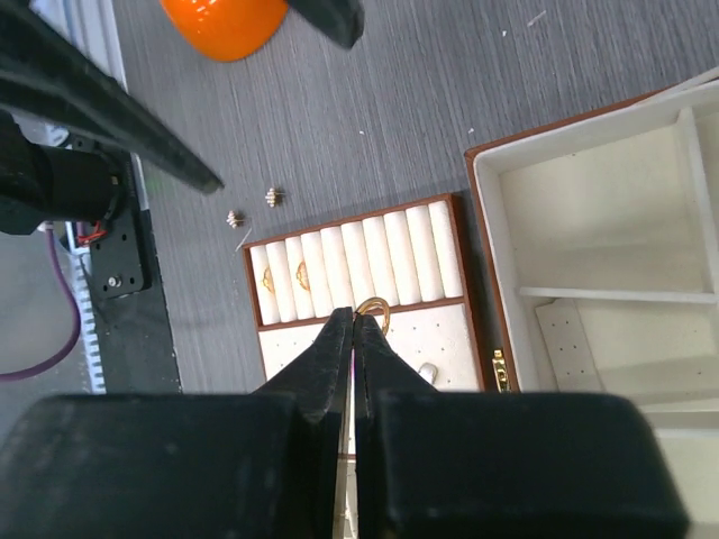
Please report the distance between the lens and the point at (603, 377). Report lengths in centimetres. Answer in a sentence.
Measured from the camera, the point at (603, 377) is 23.1 centimetres away.

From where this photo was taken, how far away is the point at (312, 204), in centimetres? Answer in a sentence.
From the lens, the point at (312, 204) is about 31.3 centimetres away.

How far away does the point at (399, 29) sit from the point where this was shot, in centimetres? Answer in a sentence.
In this image, the depth of the point at (399, 29) is roughly 27.5 centimetres.

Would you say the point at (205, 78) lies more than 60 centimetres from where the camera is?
no

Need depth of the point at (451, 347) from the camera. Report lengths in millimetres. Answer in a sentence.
Along the camera's viewing axis, the point at (451, 347) is 250 millimetres out.

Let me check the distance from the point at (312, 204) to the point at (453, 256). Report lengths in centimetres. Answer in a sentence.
In the real scene, the point at (312, 204) and the point at (453, 256) are separated by 11.4 centimetres, point to point.

